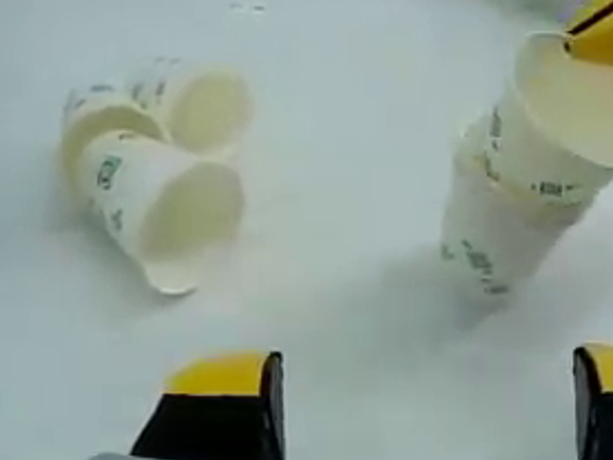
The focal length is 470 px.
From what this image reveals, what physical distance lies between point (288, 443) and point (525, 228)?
148mm

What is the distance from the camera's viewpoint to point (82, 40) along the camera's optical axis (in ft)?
1.493

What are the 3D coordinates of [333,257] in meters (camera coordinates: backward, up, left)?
(-0.279, -0.016, -0.015)

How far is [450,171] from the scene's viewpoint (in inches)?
13.53

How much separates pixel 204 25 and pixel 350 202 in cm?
32.3

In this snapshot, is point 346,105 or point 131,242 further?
point 346,105

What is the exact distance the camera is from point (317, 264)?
0.904 feet

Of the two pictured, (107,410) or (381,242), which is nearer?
(107,410)

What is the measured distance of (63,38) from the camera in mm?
455

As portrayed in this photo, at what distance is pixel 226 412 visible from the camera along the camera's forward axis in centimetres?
9.2

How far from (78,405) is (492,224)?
222mm

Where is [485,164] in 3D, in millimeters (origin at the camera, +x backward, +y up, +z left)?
(-194, 28, -79)

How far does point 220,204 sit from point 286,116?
16.3cm

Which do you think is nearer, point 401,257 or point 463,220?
point 463,220

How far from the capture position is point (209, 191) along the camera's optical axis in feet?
0.760

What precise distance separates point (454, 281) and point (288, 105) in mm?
216

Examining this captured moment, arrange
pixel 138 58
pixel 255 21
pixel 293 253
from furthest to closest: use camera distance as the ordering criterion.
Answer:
pixel 255 21, pixel 138 58, pixel 293 253

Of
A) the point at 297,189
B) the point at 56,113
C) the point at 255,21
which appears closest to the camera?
the point at 297,189

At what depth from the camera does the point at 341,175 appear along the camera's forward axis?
0.332 meters

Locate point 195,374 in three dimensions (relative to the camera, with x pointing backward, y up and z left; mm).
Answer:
(-106, -35, 27)

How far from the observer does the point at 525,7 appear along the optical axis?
2.276 ft

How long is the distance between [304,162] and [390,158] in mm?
68

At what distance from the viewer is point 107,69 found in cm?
41.3
